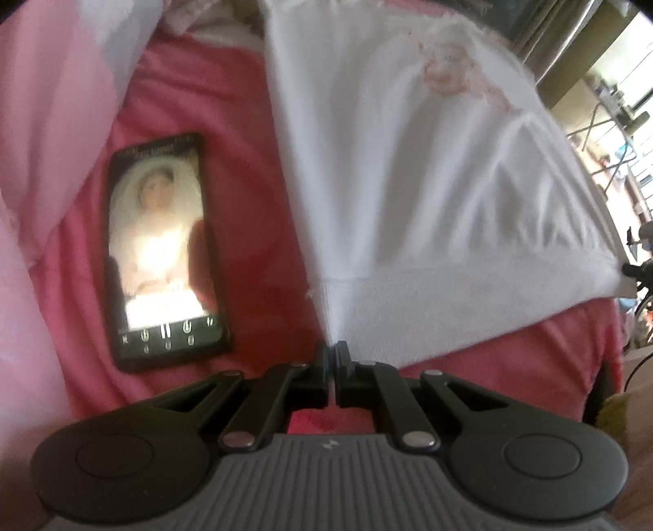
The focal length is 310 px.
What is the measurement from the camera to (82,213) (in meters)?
0.167

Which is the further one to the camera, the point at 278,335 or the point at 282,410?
the point at 278,335

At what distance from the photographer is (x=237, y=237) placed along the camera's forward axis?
7.56 inches

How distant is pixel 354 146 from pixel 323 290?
0.120m

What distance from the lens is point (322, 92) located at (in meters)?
0.235

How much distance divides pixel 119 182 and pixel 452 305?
0.860 feet

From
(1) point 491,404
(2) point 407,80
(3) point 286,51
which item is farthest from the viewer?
(2) point 407,80

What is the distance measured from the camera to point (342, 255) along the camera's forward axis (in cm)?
19.9

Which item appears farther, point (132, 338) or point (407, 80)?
point (407, 80)

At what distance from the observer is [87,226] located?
166 mm

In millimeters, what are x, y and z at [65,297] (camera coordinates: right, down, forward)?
(-174, 11, 149)

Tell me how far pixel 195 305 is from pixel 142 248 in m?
0.055

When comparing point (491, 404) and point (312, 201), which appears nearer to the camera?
point (491, 404)

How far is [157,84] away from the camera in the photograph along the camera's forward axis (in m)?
0.216

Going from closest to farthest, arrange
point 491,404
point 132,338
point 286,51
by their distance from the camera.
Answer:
point 491,404 → point 132,338 → point 286,51

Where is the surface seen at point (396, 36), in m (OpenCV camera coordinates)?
(0.101, -0.351, 0.324)

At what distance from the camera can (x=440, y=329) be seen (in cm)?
19.9

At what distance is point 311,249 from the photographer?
0.627 ft

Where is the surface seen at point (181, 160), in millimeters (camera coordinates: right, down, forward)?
(-108, -90, 196)

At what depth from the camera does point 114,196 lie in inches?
6.94

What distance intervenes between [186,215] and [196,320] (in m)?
0.072

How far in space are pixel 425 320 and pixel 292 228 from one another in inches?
4.27

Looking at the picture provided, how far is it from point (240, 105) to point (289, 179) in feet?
0.330
